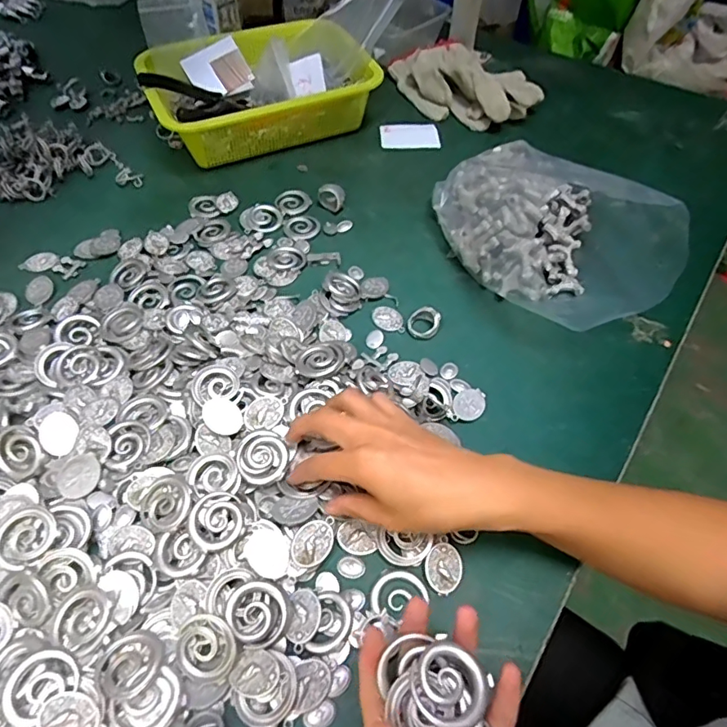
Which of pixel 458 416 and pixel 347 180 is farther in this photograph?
pixel 347 180

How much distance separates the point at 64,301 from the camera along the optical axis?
48.6 cm

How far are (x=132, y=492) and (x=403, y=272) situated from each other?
318 millimetres

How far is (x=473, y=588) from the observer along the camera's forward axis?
1.135 feet

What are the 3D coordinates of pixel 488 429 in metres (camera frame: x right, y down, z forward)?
(0.101, 0.053, 0.416)

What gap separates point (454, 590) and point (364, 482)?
0.10 metres

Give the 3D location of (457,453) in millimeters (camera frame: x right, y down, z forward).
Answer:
(59, 57, 324)

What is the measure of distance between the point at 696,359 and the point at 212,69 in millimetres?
1323

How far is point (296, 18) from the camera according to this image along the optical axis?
718 millimetres

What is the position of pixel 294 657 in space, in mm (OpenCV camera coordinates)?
(-43, 181, 318)

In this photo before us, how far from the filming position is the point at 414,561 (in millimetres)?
352

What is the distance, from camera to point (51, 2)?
2.901ft

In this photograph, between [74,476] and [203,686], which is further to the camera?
[74,476]

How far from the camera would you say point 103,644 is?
0.32 m

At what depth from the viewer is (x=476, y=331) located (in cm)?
47.7

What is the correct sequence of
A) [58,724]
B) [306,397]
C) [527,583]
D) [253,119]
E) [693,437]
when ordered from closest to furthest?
[58,724] < [527,583] < [306,397] < [253,119] < [693,437]

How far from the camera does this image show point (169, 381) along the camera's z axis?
1.384 ft

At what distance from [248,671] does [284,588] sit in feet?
0.17

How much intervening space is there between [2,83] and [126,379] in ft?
1.85

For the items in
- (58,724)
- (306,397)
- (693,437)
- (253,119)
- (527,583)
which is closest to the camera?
(58,724)

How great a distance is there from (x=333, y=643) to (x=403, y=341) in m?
0.25

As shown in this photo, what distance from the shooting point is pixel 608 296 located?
499mm

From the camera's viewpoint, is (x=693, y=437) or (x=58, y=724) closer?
(x=58, y=724)
